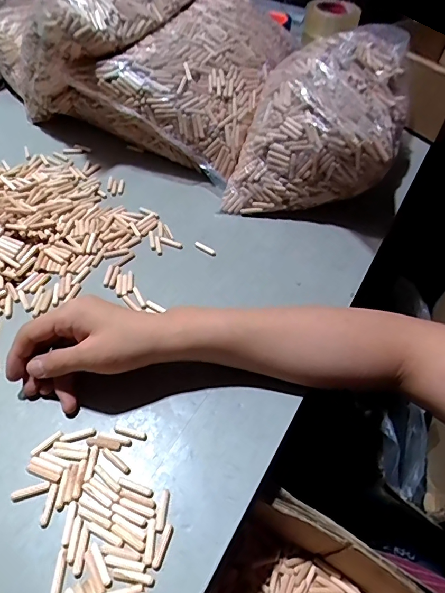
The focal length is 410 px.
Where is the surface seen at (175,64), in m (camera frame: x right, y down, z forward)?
(-0.060, -0.294, 0.524)

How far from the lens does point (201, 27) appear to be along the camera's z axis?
0.569 m

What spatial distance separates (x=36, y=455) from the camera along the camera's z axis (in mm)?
343

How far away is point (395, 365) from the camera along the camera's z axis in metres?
0.357

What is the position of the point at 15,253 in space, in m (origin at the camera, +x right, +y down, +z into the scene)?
(-0.232, -0.048, 0.462)

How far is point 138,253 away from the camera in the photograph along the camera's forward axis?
1.622 feet

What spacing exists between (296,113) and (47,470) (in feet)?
1.448

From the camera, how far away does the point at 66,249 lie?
1.570 feet

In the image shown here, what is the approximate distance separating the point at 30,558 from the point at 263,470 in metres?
0.184

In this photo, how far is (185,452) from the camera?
35.3cm

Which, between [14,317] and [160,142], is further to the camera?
[160,142]

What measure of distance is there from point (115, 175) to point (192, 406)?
0.361 meters

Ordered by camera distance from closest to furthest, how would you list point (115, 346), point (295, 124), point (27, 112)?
point (115, 346)
point (295, 124)
point (27, 112)

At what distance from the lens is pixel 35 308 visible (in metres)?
0.436

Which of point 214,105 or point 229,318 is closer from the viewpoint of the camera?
point 229,318

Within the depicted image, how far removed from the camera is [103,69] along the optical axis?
0.516 meters

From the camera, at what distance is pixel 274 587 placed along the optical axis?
0.388m

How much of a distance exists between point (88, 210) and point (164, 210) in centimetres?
9.6

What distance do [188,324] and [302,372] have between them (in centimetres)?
11.1

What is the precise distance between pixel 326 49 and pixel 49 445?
544 mm

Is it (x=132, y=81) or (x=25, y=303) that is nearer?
(x=25, y=303)

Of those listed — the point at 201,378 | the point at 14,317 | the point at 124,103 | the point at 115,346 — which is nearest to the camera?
the point at 115,346

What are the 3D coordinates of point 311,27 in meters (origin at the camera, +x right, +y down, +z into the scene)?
(0.166, -0.500, 0.769)
